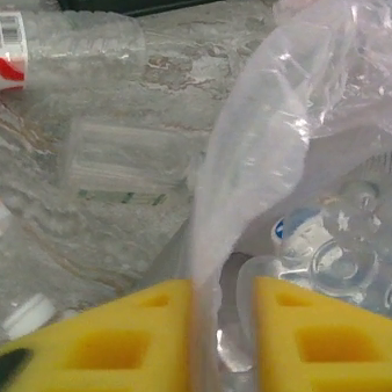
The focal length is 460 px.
Lining up with the bag at (348, 50) — what's the left/right and up/down move for the gripper (cm)? No need to be exact.
right: 4, up: 3
Determine the axial distance between the fingertips and the bag at (348, 50). Answer in cm. No need to be exact. Digits only.
7
